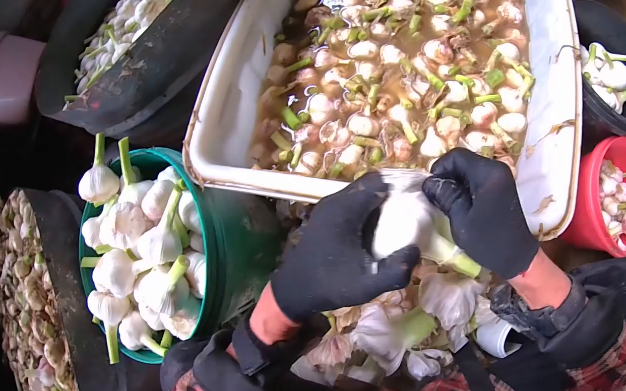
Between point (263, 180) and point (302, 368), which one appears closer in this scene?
point (263, 180)

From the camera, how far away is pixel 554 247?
53.2 cm

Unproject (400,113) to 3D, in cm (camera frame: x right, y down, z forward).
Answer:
(12.8, -12.8, 45.3)

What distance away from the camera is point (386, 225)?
0.751 feet

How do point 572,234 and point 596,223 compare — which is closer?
point 596,223

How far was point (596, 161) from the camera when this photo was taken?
0.370m

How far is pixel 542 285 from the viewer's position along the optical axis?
18.8 cm

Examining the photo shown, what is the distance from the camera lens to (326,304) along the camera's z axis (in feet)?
0.689

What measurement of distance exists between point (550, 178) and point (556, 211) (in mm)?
46

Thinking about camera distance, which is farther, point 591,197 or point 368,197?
point 591,197

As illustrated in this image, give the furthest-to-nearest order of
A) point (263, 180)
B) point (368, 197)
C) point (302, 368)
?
1. point (302, 368)
2. point (263, 180)
3. point (368, 197)

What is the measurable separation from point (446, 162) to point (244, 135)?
34.0 cm

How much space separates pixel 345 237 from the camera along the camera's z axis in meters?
0.214

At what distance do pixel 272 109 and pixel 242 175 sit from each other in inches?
7.11

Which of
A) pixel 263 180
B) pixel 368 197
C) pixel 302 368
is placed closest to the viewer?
pixel 368 197

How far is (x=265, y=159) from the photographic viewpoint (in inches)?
19.32

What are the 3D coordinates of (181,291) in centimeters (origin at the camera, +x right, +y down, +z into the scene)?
(-17.1, 11.1, 35.3)

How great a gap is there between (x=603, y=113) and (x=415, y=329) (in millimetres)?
473

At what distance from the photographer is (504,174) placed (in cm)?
20.5

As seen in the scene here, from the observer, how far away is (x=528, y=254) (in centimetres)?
19.2

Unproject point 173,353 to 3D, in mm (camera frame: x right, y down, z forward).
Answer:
(-170, 166, 294)

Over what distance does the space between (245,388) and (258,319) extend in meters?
0.058

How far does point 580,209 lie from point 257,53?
2.064 ft
